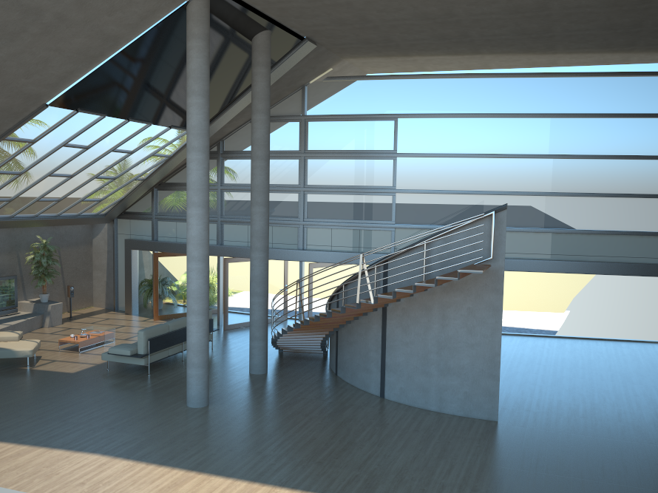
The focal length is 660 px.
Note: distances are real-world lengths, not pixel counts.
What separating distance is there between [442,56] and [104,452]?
11.6 metres

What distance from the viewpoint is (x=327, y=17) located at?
41.5 feet

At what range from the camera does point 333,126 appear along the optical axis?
16831 mm

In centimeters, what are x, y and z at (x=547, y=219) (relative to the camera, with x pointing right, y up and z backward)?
(529, 64, -1573)

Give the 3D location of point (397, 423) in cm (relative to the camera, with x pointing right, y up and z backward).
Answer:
(112, -291, -1070)

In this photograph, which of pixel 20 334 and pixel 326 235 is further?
pixel 326 235

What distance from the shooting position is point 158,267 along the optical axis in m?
19.0

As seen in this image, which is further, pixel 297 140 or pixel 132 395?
pixel 297 140

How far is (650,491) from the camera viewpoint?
8.28 m

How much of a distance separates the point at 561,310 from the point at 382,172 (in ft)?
31.1

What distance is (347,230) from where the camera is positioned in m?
16.9

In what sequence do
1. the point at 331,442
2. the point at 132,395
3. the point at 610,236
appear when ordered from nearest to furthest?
the point at 331,442
the point at 132,395
the point at 610,236

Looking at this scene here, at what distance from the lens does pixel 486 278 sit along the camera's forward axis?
10.8m

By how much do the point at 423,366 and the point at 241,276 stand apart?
314 inches

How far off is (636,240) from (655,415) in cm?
535

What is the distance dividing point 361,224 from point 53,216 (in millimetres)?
8253

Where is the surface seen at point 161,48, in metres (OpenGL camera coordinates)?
(-3.00, 3.56, -11.90)

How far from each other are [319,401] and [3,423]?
5146mm

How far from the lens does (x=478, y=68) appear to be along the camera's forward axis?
17.2 meters

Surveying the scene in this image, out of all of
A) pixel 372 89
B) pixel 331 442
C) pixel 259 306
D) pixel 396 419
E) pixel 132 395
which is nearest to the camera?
pixel 331 442

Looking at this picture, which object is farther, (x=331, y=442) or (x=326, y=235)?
(x=326, y=235)

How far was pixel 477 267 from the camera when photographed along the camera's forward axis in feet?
33.2

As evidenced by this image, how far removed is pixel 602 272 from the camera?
15.3 meters
